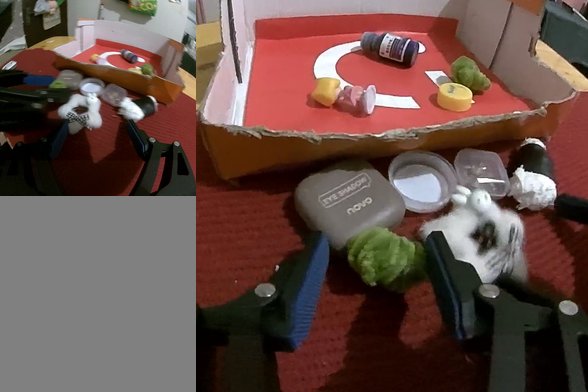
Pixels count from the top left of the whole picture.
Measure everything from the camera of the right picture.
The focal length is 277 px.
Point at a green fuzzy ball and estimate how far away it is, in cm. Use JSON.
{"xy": [385, 259], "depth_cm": 10.7}
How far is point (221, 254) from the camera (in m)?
0.12
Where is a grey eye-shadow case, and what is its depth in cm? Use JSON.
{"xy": [349, 205], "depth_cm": 13.4}
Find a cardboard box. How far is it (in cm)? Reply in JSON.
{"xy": [376, 148], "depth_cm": 14.9}
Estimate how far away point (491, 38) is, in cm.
28.0
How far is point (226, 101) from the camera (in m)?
0.16
